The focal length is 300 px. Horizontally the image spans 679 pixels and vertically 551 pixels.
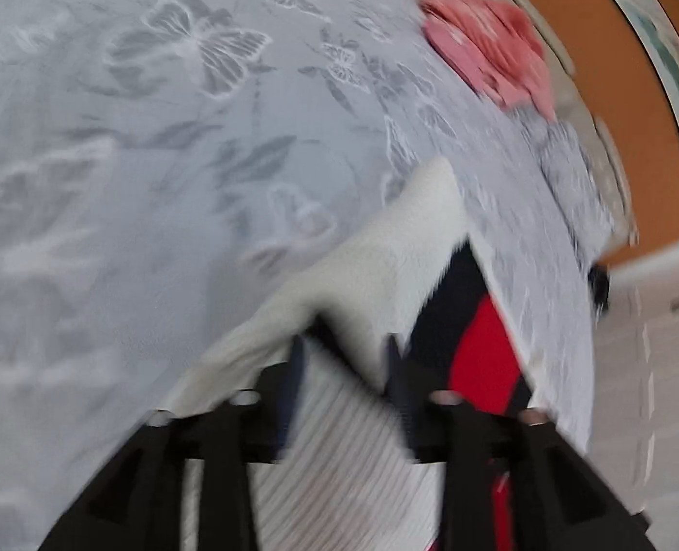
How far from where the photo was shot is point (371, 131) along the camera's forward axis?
0.794 ft

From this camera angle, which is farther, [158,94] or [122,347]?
[158,94]

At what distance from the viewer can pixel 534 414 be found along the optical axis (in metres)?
0.067

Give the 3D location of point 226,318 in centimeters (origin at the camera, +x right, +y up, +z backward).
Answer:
(-5.1, -2.0, -12.8)

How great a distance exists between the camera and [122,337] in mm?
96

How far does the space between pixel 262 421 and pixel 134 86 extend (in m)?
0.184

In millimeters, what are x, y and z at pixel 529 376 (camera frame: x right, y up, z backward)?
(256, -140, -328)

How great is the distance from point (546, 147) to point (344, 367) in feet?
4.294

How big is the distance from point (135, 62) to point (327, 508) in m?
0.289

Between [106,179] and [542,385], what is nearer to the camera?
[106,179]

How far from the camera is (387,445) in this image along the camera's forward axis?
16.0cm

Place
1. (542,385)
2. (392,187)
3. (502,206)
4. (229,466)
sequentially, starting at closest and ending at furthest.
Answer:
(229,466)
(392,187)
(542,385)
(502,206)

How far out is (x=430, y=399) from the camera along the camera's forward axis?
0.080 m

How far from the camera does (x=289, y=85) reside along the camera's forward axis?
0.195 meters

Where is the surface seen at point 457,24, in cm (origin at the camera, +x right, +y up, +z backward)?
(42.4, 90.1, -72.2)

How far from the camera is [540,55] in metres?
0.848

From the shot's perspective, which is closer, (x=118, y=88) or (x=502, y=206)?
(x=118, y=88)

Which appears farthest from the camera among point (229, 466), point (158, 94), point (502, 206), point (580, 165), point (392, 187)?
point (580, 165)

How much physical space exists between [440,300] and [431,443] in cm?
16.0

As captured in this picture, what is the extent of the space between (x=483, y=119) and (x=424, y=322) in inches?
24.36

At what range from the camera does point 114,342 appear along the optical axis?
0.093 metres

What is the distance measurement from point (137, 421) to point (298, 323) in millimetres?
87

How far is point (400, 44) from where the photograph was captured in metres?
0.405
